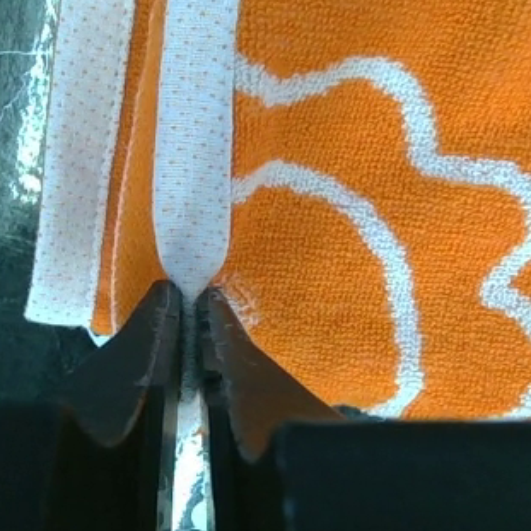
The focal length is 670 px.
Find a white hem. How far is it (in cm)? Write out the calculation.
Position in the image: (198, 62)
Edge pixels: (158, 77), (235, 84)
Size in pixels = √((235 - 158)² + (84 - 77)²) = 77 px
True size ≈ 1.6 cm
Distance from the camera = focal length · true size / size in pixels = 670 · 1.6 / 77 = 13.9 cm
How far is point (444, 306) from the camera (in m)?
0.16
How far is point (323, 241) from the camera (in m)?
0.15
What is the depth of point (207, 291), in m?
0.14
